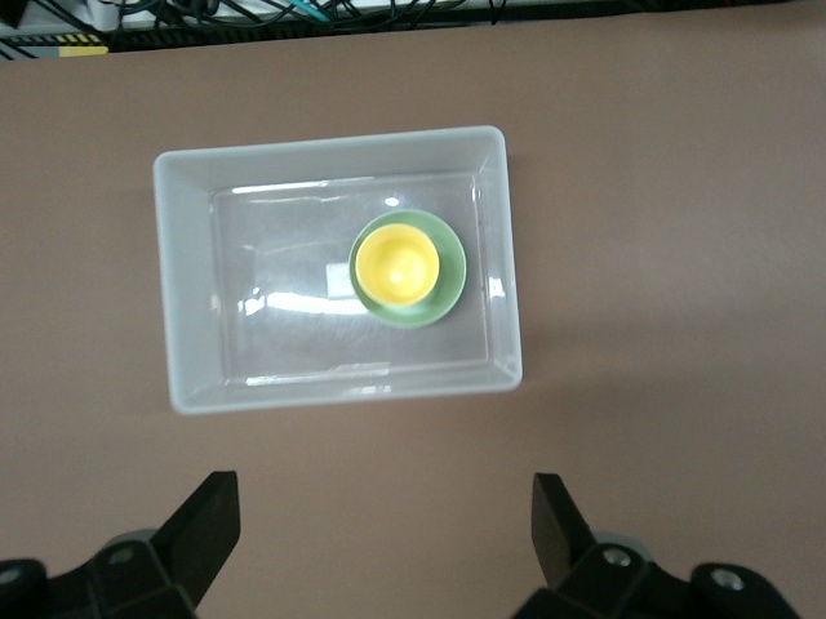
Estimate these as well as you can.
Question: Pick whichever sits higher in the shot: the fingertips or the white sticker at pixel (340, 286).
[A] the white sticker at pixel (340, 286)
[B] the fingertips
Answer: A

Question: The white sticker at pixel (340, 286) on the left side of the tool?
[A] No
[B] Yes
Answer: B

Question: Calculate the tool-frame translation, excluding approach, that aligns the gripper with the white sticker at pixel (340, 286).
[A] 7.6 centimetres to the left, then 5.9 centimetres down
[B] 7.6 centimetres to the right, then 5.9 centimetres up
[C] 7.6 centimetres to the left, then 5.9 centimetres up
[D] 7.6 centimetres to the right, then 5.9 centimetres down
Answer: C

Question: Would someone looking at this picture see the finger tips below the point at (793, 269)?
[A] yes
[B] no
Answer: A

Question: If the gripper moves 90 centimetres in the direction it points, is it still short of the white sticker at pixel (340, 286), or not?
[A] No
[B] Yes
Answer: A

